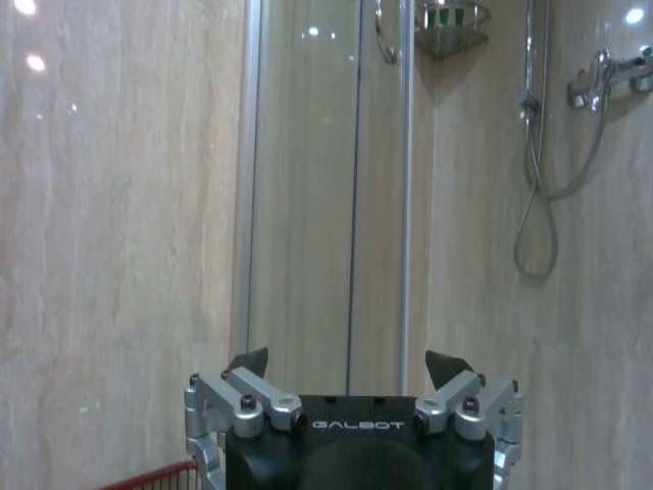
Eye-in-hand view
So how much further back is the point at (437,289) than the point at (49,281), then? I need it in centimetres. 72.7 centimeters
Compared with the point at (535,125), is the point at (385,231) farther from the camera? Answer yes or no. No
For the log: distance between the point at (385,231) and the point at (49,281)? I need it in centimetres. 60.8 centimeters
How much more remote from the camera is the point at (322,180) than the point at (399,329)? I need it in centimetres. 11.8 centimeters
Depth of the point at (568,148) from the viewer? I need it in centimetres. 103.6 centimeters
